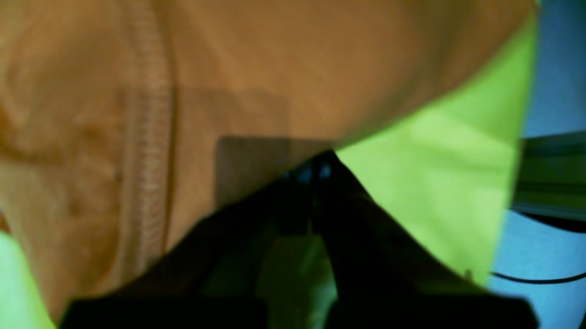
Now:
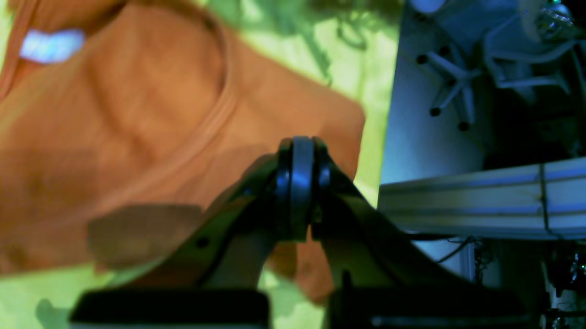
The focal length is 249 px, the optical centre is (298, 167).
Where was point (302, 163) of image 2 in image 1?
moved
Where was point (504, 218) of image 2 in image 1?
out of view
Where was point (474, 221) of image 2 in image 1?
out of view
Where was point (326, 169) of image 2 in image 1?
on the gripper
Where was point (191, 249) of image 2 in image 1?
on the gripper
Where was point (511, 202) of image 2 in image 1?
out of view
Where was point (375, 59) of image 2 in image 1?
out of view
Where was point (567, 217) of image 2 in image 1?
out of view
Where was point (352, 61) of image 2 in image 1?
out of view
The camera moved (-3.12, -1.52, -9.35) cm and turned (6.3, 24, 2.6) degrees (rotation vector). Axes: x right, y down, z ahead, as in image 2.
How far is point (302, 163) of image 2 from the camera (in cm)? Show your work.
Same point in image 1: it moved, so can't triangulate
Depth ≈ 9.9 cm
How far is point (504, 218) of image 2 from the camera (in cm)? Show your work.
Same point in image 1: out of view, so can't triangulate
Depth ≈ 24.5 cm
